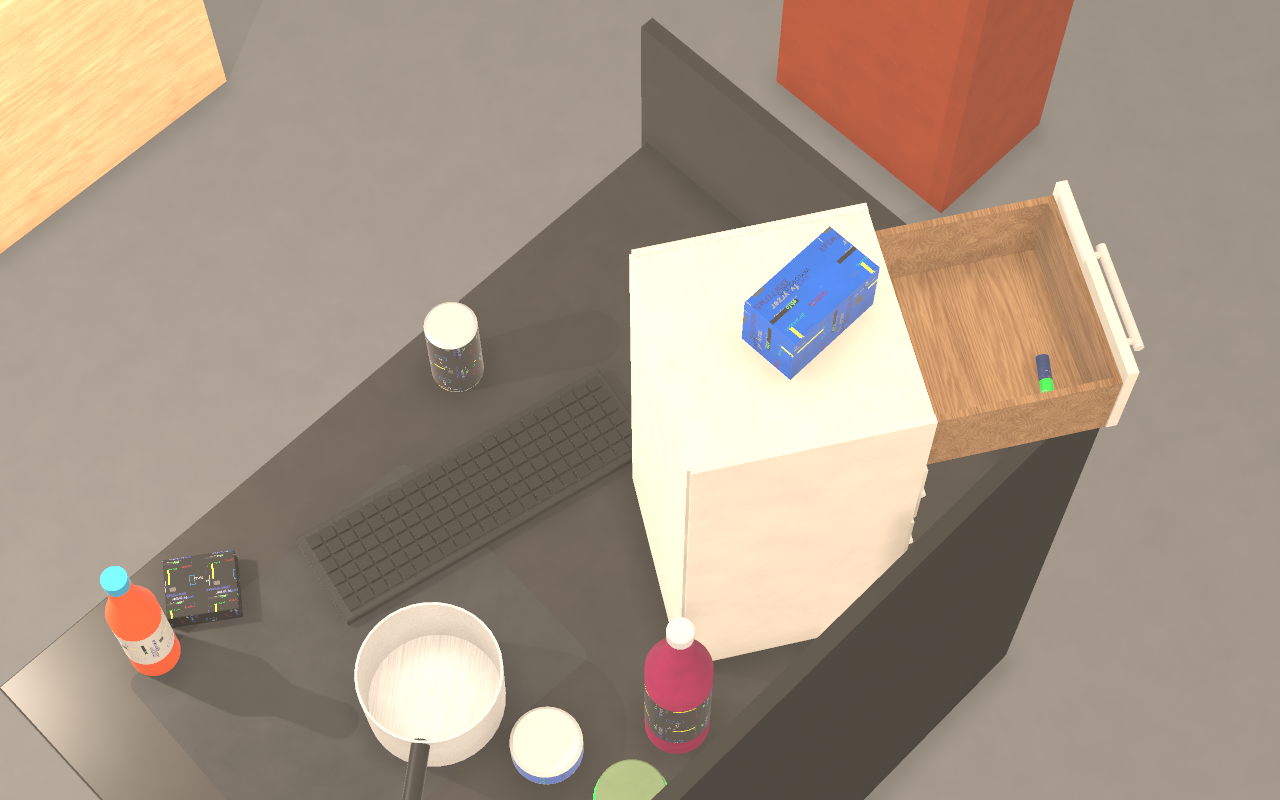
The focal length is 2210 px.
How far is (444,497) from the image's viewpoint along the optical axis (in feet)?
8.886

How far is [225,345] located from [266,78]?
514 millimetres

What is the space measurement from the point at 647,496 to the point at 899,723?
586 millimetres

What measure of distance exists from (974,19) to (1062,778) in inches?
43.22

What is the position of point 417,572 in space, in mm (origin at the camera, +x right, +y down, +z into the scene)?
(-268, 208, 2664)

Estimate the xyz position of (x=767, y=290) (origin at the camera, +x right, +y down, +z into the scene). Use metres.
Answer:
(0.124, -0.106, 2.146)

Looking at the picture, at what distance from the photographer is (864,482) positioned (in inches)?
88.76

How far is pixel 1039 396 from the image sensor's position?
87.20 inches

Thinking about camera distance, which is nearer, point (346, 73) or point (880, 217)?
point (880, 217)

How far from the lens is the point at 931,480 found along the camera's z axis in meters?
2.732

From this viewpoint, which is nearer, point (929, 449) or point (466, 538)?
point (929, 449)

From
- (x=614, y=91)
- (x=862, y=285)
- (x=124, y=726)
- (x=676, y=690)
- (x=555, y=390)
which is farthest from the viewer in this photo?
(x=614, y=91)

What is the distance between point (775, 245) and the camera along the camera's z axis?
7.401 ft

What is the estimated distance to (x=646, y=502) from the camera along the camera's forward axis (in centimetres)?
261.9

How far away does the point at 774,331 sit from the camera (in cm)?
213.4

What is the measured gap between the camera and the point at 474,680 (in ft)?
8.570

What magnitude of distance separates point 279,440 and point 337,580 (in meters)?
0.818
